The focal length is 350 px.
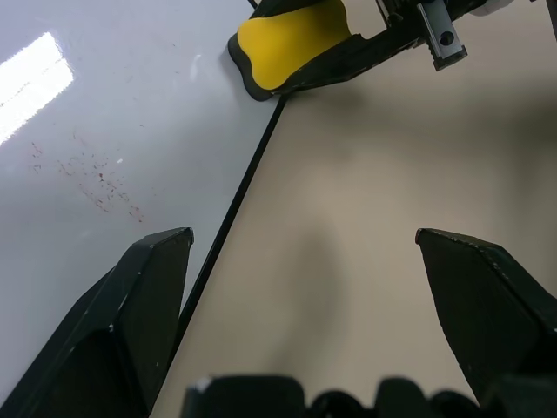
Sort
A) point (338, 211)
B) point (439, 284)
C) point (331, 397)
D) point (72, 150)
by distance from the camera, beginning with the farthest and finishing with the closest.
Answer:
point (338, 211) → point (72, 150) → point (439, 284) → point (331, 397)

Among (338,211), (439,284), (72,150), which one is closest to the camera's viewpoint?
(439,284)

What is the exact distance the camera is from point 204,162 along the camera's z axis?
179mm

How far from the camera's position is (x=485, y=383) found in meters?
0.072

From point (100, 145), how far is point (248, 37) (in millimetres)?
100

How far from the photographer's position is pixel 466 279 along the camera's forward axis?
79mm

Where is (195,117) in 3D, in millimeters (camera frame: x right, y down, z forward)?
(-43, -48, 178)

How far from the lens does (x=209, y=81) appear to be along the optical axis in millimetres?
188

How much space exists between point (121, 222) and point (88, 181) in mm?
21

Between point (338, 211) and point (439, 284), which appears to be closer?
point (439, 284)

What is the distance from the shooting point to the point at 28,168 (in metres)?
0.124

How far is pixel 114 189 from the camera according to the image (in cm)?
14.5

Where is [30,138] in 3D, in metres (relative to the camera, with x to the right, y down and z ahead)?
(-0.092, -0.027, 0.125)

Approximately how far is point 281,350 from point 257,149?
0.114 m

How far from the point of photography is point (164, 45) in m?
0.171

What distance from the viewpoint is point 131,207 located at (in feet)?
0.490

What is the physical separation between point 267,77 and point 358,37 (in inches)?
2.03

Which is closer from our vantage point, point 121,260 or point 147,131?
point 121,260

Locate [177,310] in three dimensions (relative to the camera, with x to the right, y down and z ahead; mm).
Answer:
(-27, 26, 90)

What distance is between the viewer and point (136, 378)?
2.51 inches

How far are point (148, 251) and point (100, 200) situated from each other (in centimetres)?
8.1

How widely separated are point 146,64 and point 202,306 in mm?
118

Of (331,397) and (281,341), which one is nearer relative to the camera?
(331,397)
